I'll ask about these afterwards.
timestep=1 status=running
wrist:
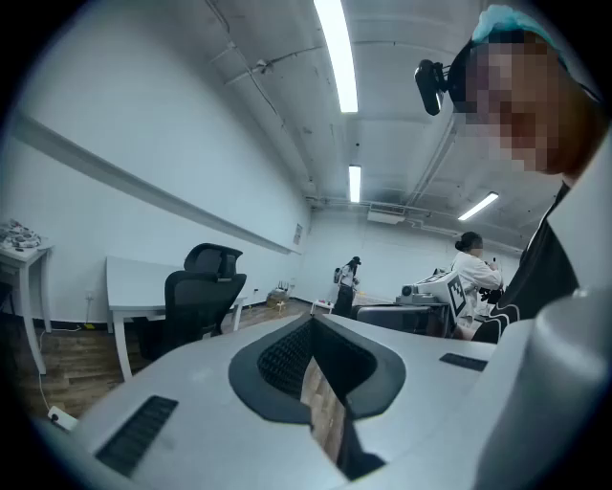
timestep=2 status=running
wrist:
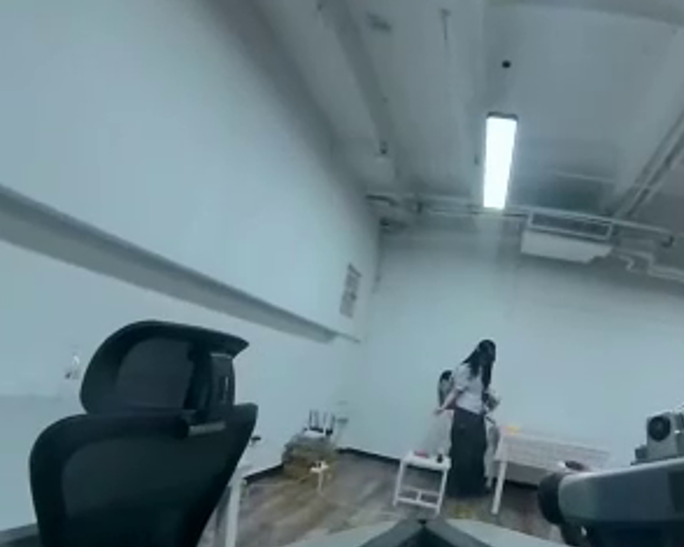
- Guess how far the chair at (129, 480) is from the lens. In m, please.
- Roughly 0.46 m from the viewpoint.
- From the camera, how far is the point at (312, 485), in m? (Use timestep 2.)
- 2.66 m or so.
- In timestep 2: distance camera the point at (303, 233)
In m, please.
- The depth is 2.86 m.
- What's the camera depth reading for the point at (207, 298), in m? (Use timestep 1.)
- The depth is 0.63 m.
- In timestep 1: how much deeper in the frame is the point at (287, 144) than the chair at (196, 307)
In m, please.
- It's 1.68 m farther away.
